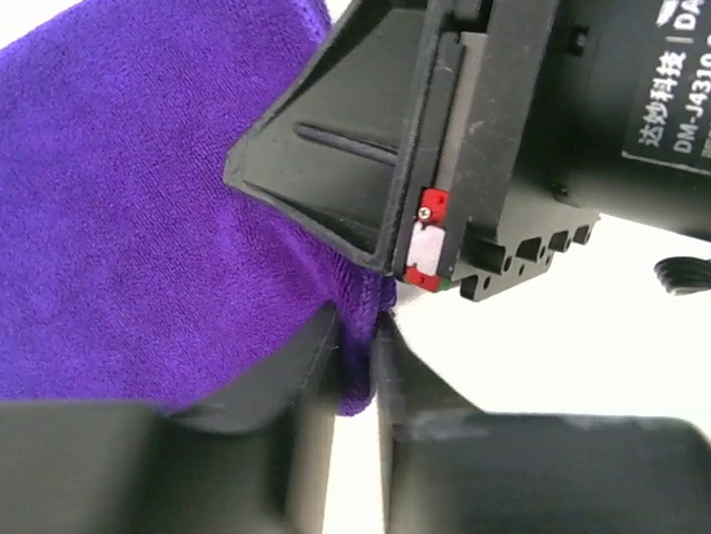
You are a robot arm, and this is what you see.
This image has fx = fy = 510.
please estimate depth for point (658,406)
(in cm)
21 centimetres.
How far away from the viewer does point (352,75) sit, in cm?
12 centimetres or so.
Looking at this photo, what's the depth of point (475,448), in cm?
Point (475,448) sits about 3 centimetres away.
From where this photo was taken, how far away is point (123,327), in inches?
Close to 7 inches.
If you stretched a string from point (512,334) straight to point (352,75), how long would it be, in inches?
About 5 inches, straight-line.
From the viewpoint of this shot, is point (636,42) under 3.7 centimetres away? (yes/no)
No.
